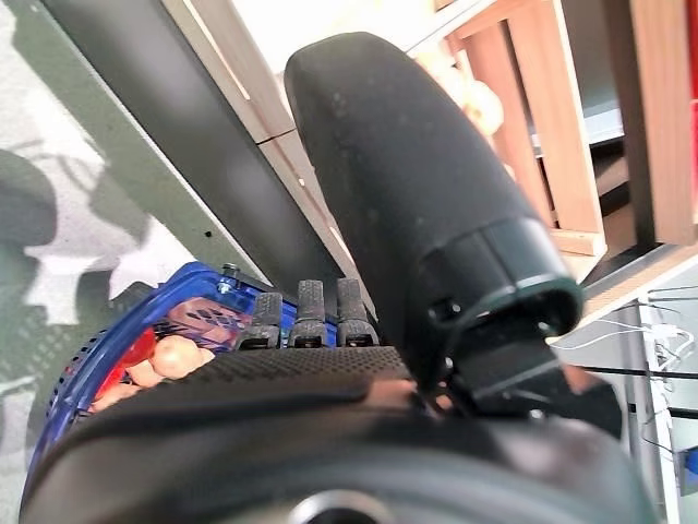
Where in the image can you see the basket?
[185, 326]

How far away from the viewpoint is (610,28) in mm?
398
